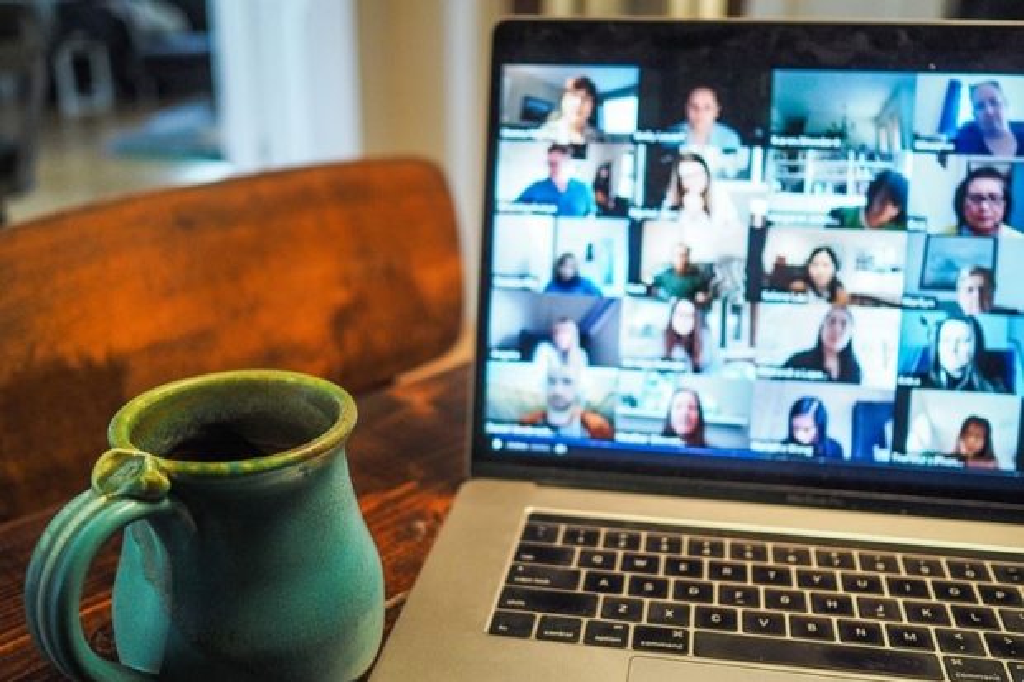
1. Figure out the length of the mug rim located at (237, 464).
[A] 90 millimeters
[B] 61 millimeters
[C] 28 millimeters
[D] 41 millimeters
[A] 90 millimeters
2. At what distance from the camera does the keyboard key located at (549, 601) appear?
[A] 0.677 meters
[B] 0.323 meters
[A] 0.677 meters
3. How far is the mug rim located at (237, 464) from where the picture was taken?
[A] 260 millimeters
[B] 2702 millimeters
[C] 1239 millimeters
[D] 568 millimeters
[D] 568 millimeters
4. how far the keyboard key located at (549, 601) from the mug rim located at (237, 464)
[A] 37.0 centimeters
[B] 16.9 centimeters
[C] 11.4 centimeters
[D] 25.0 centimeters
[B] 16.9 centimeters
